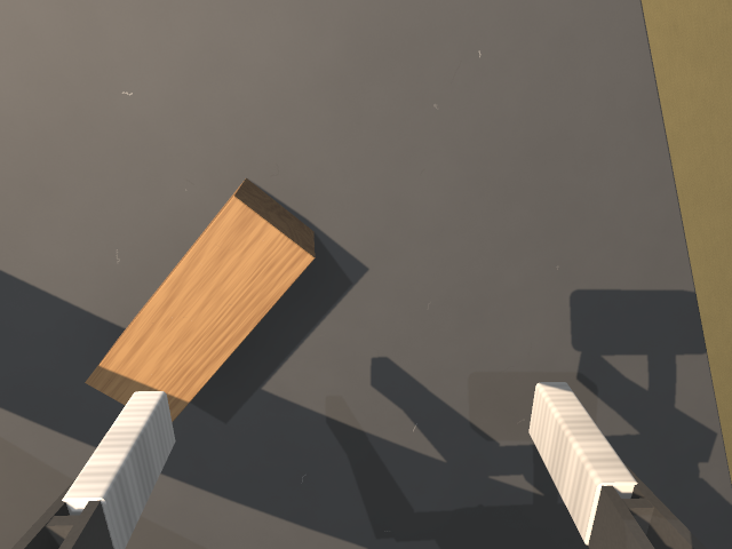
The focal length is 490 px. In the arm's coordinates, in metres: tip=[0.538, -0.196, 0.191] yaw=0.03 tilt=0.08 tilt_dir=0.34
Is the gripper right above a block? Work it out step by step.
Block: at (208, 301)
Going straight down, the gripper lands at: (332, 265)
Offset right in the picture ≈ -0.057 m
Offset up in the picture ≈ 0.001 m
Picture right, in the arm's axes = (cos(yaw), sin(yaw)) = (cos(0.03), sin(0.03)) = (1.000, 0.030)
Picture up, in the arm's axes = (-sin(yaw), cos(yaw)) = (-0.030, 1.000)
Move = offset right * picture right + offset up * picture up = -0.057 * (1.000, 0.030) + 0.001 * (-0.030, 1.000) = (-0.057, -0.001) m
New position = tip + move = (0.538, -0.196) + (-0.057, -0.001) = (0.481, -0.197) m
Distance to move = sqrt((-0.057)^2 + (-0.001)^2) = 0.057 m
Lined up (within 0.02 m)? 0.057 >= 0.02, so no
